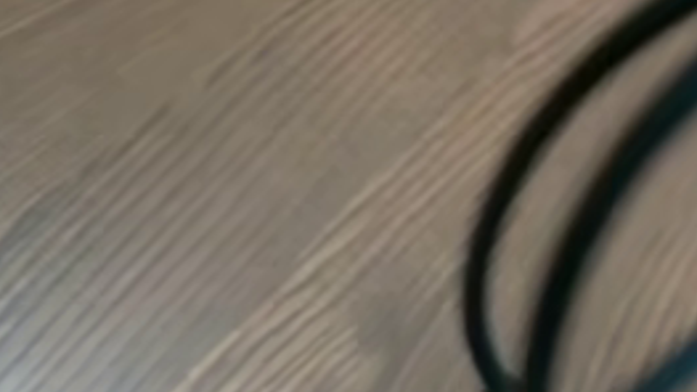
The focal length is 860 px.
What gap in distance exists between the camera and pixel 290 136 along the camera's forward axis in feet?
1.72

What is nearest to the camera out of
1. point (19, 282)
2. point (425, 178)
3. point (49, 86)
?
point (19, 282)

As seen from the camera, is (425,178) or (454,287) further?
(425,178)

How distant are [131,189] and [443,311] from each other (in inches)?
7.39

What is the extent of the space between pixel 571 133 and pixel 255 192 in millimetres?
246

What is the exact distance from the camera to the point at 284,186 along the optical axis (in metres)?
0.50

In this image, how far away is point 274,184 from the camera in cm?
50.1

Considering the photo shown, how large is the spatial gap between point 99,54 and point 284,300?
0.610 feet

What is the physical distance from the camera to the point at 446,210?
53.8 centimetres

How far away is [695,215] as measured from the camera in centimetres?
62.0

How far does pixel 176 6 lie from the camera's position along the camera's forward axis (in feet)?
1.81

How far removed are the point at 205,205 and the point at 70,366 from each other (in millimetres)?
122

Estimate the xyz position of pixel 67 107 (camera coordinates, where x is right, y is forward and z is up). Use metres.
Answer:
(-0.158, 0.478, 0.050)

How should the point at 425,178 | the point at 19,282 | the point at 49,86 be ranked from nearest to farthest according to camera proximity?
the point at 19,282, the point at 49,86, the point at 425,178

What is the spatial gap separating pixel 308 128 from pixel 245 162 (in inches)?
2.08

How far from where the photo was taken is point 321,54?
575 millimetres

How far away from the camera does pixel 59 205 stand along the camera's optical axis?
44.0cm

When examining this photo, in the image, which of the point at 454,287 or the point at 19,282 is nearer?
the point at 19,282

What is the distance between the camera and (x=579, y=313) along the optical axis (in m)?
0.53

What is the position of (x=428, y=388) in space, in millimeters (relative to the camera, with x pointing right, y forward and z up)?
(42, 460, -103)

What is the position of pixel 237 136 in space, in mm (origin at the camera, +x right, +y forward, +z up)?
(-67, 510, 34)

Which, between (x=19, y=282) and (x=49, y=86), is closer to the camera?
(x=19, y=282)

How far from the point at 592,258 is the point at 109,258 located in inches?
11.96
